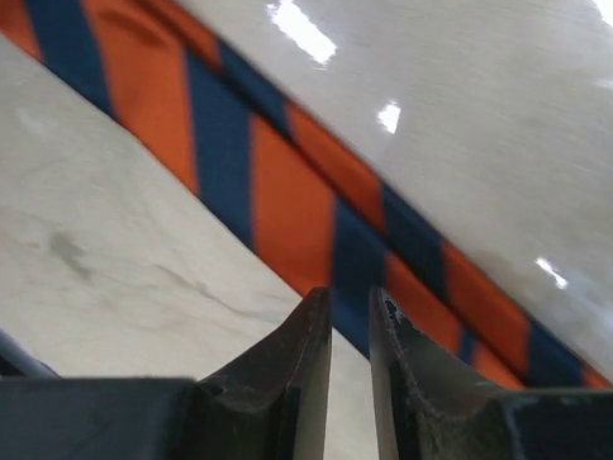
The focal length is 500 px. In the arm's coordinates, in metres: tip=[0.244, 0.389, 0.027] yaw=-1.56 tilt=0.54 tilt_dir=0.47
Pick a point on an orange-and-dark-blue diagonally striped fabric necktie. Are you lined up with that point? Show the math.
Orange-and-dark-blue diagonally striped fabric necktie: pixel (280, 180)
Going straight down, the gripper lands at: (358, 278)
Gap right in the picture ≈ -0.025 m
Gap up in the picture ≈ 0.030 m
Picture right, in the arm's axes = (cos(yaw), sin(yaw)) = (cos(-1.56), sin(-1.56)) = (0.011, -1.000)
Picture up, in the arm's axes = (-sin(yaw), cos(yaw)) = (1.000, 0.011)
Move = gap right * picture right + gap up * picture up = -0.025 * (0.011, -1.000) + 0.030 * (1.000, 0.011) = (0.030, 0.025) m
New position = tip + move = (0.244, 0.389) + (0.030, 0.025) = (0.274, 0.414) m
Length of the move = sqrt(0.030^2 + 0.025^2) = 0.039 m
Lined up (within 0.02 m)? 0.039 >= 0.02, so no
